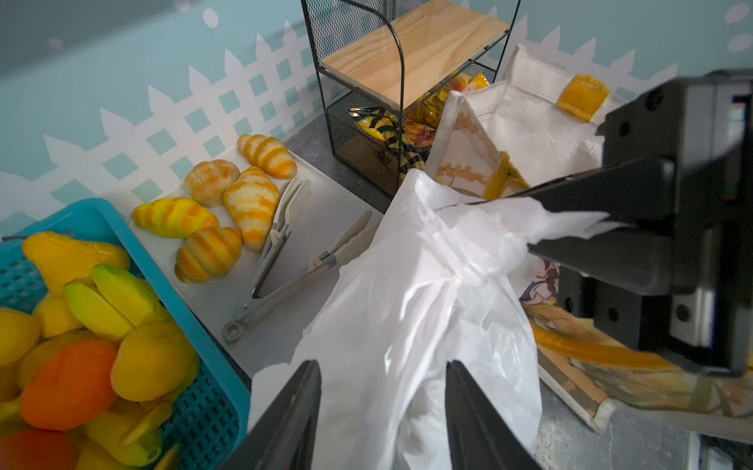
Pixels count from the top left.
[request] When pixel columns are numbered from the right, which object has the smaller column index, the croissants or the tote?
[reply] The tote
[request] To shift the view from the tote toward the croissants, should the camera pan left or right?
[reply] Left
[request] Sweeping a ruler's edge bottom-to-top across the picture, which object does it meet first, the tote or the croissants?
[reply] The croissants
